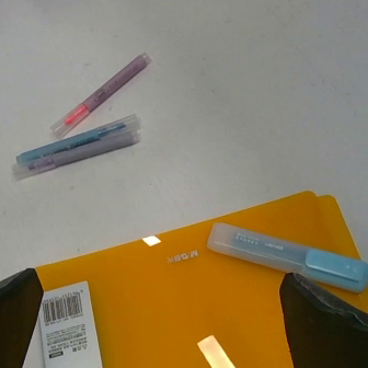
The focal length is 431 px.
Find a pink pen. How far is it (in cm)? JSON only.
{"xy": [101, 92], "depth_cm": 41.7}
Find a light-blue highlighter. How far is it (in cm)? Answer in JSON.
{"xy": [287, 255], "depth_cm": 31.3}
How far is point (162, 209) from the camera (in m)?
0.363
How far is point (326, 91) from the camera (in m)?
0.382
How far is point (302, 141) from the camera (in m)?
0.366
